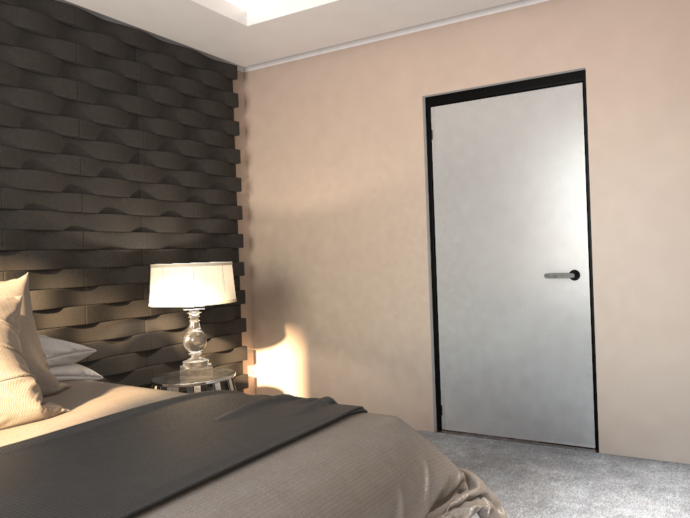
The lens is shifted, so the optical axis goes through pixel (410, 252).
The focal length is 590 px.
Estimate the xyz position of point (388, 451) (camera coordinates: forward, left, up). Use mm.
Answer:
(1784, 66, -597)

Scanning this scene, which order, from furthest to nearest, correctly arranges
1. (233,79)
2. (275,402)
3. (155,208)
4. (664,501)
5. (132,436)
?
(233,79) → (155,208) → (664,501) → (275,402) → (132,436)

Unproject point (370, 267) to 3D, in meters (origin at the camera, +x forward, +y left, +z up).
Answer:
(3.90, 0.26, -0.09)

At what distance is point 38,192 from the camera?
118 inches

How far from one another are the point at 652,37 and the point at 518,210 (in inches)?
44.7

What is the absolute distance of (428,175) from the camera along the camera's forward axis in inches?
147

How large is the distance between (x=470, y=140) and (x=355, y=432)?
223cm

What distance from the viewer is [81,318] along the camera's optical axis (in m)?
3.13

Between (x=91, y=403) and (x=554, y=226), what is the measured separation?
2421mm

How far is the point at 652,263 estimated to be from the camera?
10.1 ft

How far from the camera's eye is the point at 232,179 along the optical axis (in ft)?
13.6

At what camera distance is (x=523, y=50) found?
3.38 metres

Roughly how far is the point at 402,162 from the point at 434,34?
80 cm

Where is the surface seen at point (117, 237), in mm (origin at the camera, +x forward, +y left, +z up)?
(3372, 1665, 87)

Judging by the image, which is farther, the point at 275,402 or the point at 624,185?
the point at 624,185

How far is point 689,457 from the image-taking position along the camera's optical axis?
301 centimetres

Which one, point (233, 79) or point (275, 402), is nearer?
point (275, 402)

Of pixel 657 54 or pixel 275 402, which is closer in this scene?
pixel 275 402

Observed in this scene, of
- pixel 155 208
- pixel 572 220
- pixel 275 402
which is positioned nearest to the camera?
pixel 275 402

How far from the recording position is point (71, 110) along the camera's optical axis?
3162 mm

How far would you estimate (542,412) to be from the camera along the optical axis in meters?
3.42

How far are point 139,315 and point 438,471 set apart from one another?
230 centimetres

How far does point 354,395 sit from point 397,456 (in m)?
2.24
